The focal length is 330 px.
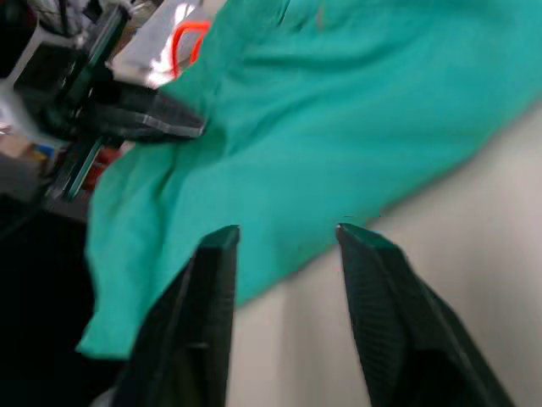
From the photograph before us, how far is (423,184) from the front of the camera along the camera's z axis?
133 millimetres

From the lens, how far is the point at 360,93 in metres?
0.151

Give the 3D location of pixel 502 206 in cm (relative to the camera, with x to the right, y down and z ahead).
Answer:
(8.3, 0.2, 11.7)

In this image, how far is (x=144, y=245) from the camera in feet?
0.596

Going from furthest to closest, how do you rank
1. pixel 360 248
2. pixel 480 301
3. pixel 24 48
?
pixel 24 48
pixel 480 301
pixel 360 248

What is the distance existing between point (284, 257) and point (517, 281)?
86 mm

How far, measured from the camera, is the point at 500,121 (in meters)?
0.122

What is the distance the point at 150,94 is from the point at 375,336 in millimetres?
170

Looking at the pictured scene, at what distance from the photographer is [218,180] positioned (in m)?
0.177

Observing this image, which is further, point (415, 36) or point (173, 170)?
point (173, 170)

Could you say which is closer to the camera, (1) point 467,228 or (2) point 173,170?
(1) point 467,228

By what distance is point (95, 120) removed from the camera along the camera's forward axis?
185mm

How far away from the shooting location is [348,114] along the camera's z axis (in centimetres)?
15.0

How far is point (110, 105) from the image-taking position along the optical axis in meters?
0.184

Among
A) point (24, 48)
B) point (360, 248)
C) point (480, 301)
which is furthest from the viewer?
point (24, 48)

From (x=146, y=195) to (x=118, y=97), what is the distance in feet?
0.186

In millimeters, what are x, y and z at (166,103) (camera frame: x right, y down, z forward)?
(-57, -53, 180)

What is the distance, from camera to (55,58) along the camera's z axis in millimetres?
164

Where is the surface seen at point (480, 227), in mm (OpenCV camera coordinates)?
(76, 10, 119)

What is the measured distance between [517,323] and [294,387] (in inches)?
3.36

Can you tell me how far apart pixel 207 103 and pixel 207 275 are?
0.466 feet

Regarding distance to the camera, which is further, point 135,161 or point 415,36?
point 135,161

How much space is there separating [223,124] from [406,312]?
0.480 ft
